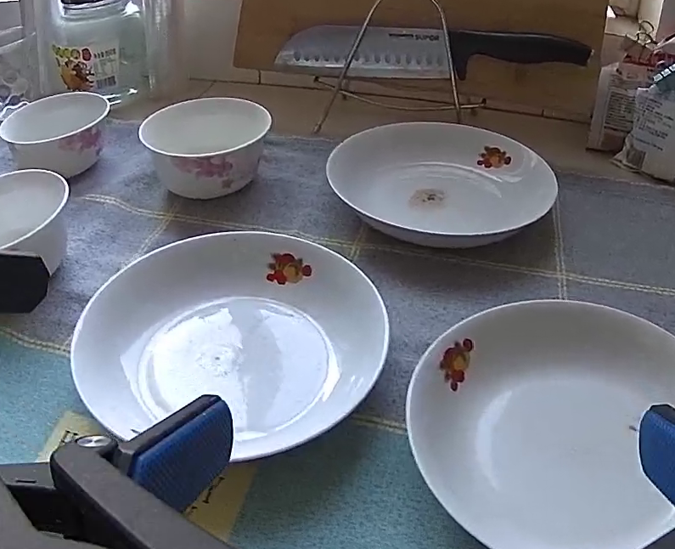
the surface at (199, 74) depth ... 740 millimetres.
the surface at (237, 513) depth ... 292 millimetres.
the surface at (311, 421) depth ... 318 millimetres.
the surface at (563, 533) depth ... 272 millimetres.
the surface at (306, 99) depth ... 689 millimetres.
